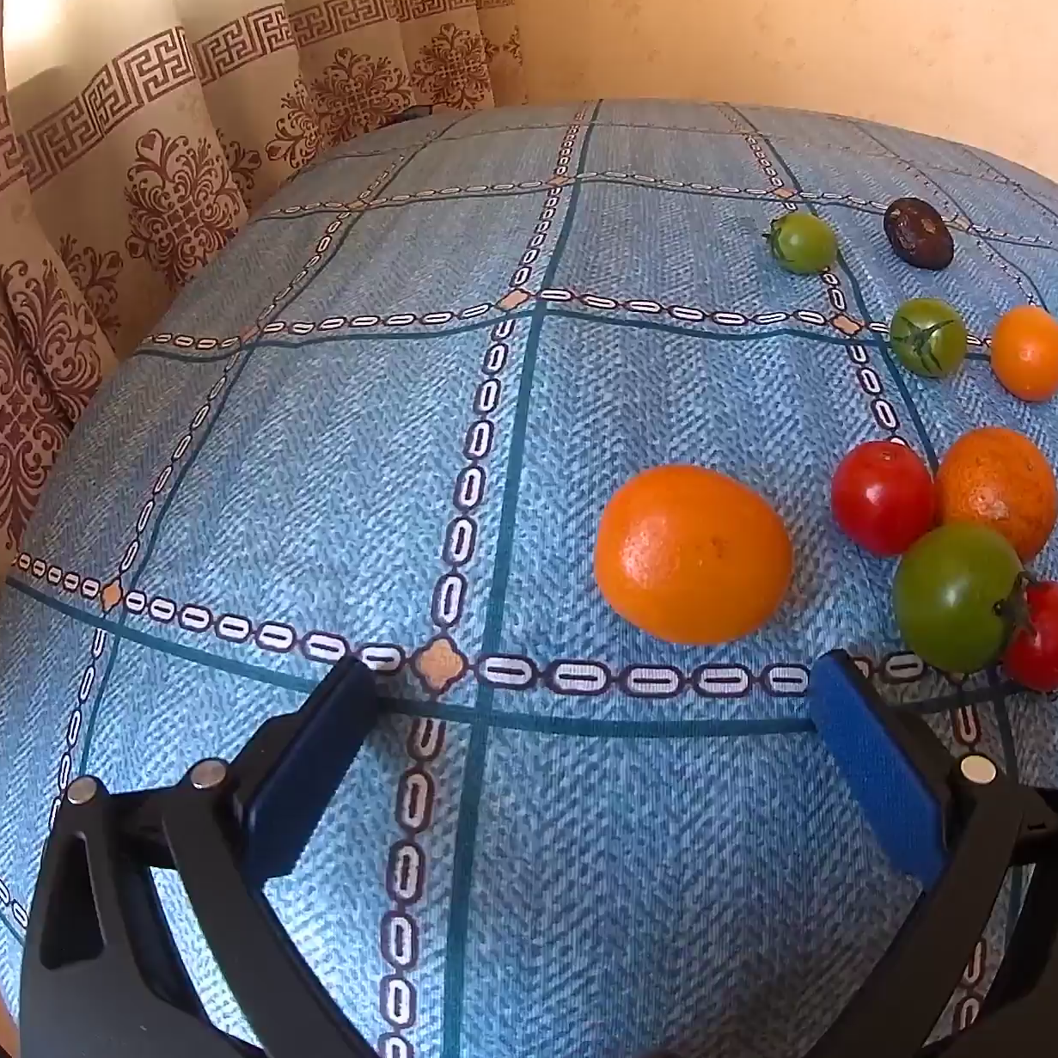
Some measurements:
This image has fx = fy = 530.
In this wrist-camera image, is the green tomato near (957,583) closer to the camera than the green fruit near (929,330) or farther from it?
closer
Tell me whether the orange fruit near (690,551) has to head closer to the camera or farther from the camera to reach the green fruit near (929,330).
farther
If the green fruit near (929,330) were slid to the green tomato near (957,583), which way would it move in the image, down or up?
down
The orange fruit near (690,551) is the target. Which way does the green tomato near (957,583) have to move in the image to reach it, right or left?
left
Seen from the wrist camera, is moving the green fruit near (929,330) toward the orange fruit near (690,551) a move to the right or to the left?
left
For reaching the orange fruit near (690,551), does the green fruit near (929,330) go up or down in the picture?
down
Is the orange fruit near (690,551) narrow enough for gripper fingers that max out at 1.7 cm? Answer yes or no.
no
